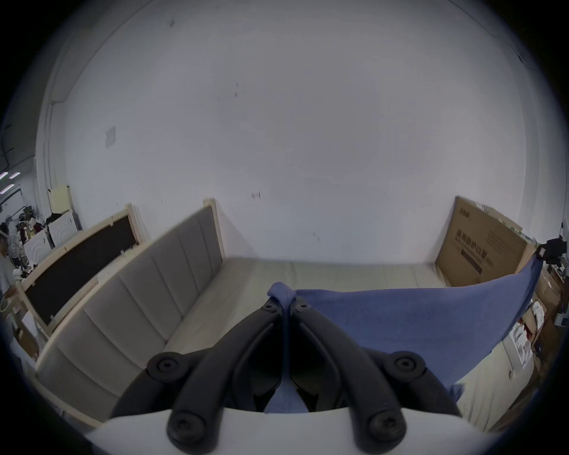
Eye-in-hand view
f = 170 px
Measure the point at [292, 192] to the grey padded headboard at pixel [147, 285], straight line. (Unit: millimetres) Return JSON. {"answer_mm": 756}
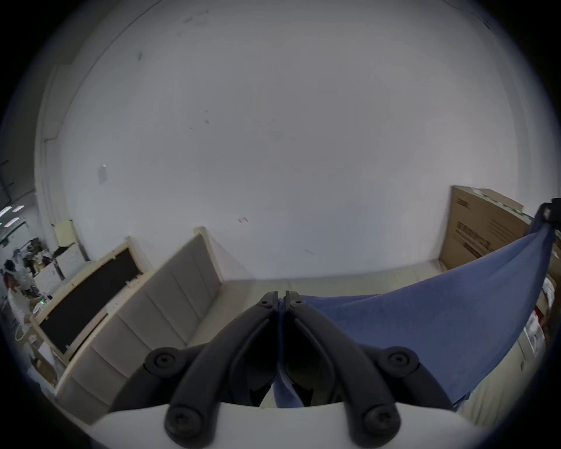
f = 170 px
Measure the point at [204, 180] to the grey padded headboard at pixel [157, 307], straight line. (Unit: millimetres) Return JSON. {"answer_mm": 654}
